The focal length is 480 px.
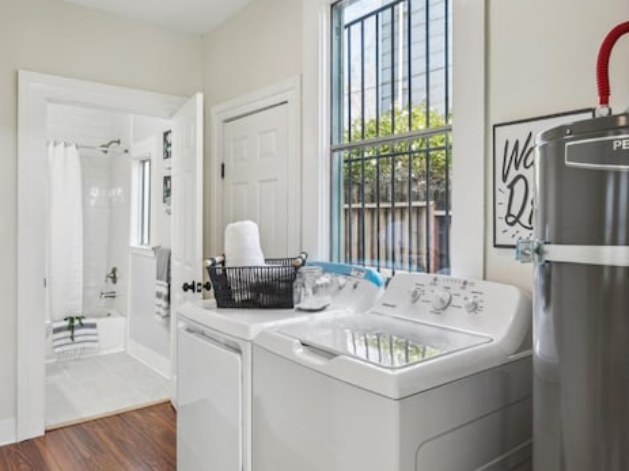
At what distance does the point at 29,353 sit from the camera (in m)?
3.02

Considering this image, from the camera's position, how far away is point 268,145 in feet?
9.47

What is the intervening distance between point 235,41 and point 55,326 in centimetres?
307

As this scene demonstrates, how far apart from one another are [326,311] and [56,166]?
403 cm

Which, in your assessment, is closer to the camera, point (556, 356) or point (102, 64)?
point (556, 356)

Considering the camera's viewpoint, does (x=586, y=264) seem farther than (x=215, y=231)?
No

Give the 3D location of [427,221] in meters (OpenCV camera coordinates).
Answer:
(0.49, -0.06, 2.02)

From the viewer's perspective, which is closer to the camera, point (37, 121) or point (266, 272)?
point (266, 272)

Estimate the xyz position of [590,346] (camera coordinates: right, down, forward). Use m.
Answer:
(0.49, 0.20, 0.82)

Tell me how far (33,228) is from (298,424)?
243 centimetres

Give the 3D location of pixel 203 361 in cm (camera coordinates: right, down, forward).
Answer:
(-40, 46, 180)

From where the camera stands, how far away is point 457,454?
115 centimetres

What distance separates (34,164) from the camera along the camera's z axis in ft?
9.92

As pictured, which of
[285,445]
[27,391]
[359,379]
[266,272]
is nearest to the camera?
[359,379]

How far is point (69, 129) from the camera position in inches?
199

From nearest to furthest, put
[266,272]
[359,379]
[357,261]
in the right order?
[359,379] → [266,272] → [357,261]

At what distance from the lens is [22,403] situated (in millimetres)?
2996

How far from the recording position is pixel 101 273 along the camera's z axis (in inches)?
205

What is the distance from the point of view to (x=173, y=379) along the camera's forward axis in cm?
339

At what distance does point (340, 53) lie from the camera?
2488mm

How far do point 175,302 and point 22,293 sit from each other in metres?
0.87

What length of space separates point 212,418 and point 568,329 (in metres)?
1.30

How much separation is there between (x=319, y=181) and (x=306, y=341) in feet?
4.06
